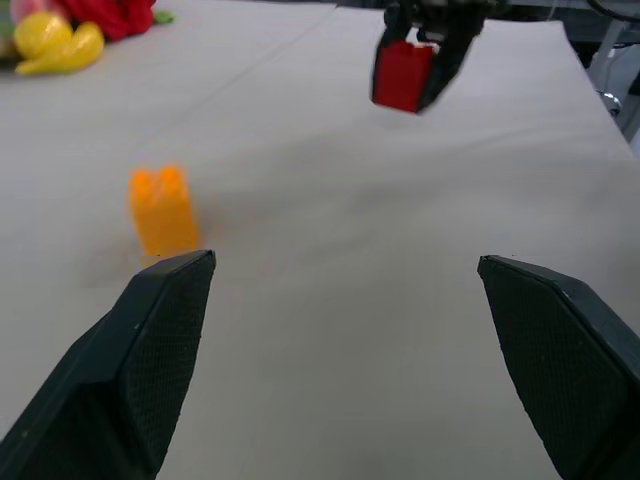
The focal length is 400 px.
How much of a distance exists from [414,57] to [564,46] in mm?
482

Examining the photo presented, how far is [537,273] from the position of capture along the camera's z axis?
82 millimetres

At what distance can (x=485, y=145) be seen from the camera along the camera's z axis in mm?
345

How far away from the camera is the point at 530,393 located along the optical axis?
0.08 meters

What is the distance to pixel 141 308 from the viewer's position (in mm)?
67

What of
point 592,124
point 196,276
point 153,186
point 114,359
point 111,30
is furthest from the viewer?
point 111,30

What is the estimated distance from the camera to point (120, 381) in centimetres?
5.7

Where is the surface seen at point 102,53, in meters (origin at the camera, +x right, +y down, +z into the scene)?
(-0.316, -0.274, 0.566)

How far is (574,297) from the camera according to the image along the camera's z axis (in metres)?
0.07

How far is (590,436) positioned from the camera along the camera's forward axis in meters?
0.06

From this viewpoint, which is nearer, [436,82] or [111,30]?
[436,82]

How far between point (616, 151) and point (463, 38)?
0.697 ft

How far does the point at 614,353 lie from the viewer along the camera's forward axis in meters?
0.06

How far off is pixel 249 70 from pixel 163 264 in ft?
1.60

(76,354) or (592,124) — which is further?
(592,124)

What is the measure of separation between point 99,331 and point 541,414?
81 millimetres

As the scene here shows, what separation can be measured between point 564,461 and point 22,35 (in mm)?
615

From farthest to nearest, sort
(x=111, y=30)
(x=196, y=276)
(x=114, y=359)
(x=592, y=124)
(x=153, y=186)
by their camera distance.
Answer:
(x=111, y=30) > (x=592, y=124) > (x=153, y=186) > (x=196, y=276) > (x=114, y=359)

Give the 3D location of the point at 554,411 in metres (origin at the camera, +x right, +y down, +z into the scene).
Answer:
(0.043, 0.031, 0.071)

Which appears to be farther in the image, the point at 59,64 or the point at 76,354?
the point at 59,64

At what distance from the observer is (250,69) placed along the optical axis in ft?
1.69

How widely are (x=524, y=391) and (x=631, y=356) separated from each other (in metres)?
0.03

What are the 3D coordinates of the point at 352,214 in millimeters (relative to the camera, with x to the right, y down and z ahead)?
(22, -18, 267)
